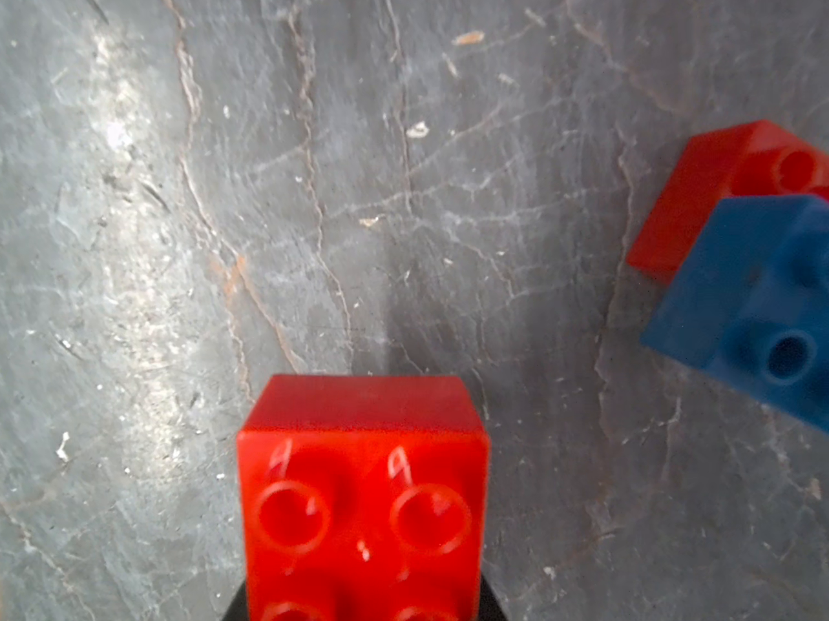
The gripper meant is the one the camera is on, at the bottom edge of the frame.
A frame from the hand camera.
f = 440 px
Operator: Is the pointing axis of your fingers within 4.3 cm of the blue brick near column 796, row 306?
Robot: No
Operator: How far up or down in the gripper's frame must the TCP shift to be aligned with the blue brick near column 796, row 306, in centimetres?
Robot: 5.8 up
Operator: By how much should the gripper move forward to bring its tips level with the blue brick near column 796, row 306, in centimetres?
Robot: 0.8
